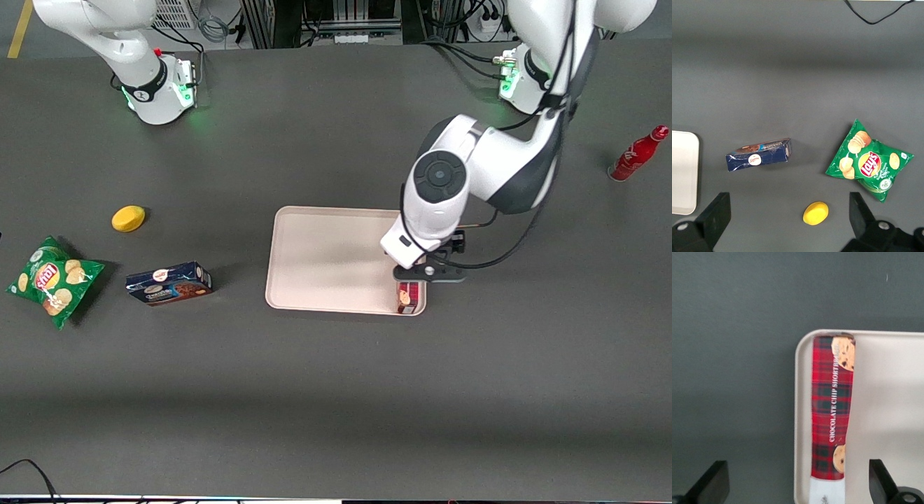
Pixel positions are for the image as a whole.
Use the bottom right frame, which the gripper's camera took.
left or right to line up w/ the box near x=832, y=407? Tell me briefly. Right for the box near x=832, y=407.
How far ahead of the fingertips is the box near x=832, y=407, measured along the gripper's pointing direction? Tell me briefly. 4.5cm forward.
